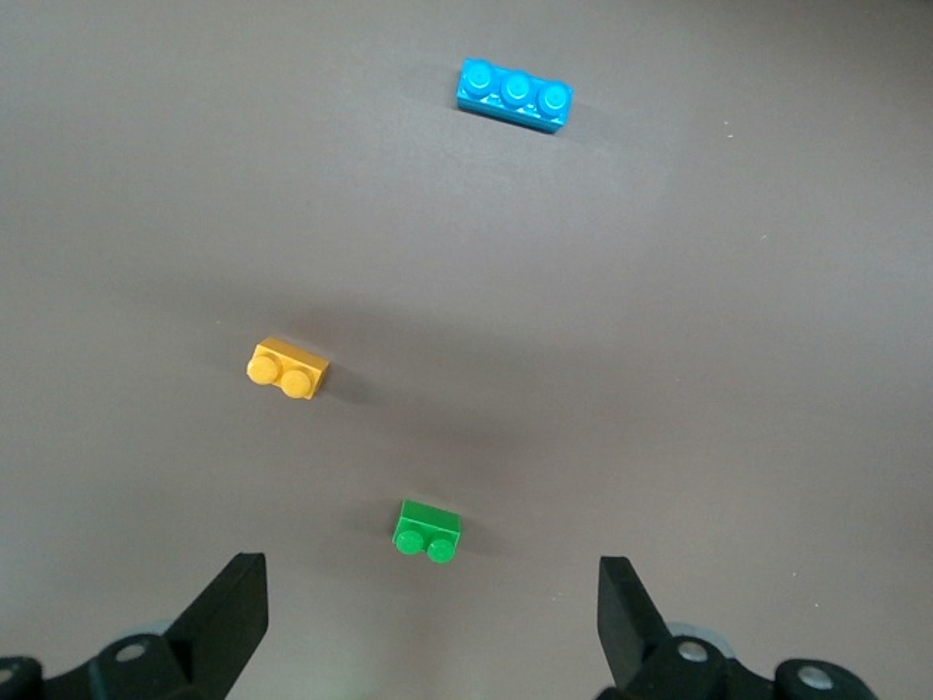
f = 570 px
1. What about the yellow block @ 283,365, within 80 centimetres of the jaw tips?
Yes.
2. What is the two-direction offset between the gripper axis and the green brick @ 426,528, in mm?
Move 35 millimetres left and 144 millimetres down.
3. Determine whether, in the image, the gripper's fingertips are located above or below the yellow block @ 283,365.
In the image, the gripper's fingertips are below the yellow block @ 283,365.
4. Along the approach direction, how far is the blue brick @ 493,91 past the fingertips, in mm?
Roughly 330 millimetres.
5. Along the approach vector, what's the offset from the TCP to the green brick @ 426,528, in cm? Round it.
Roughly 39 centimetres.
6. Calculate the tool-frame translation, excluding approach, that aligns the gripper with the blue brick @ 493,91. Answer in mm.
You'd move 28 millimetres right and 256 millimetres up.
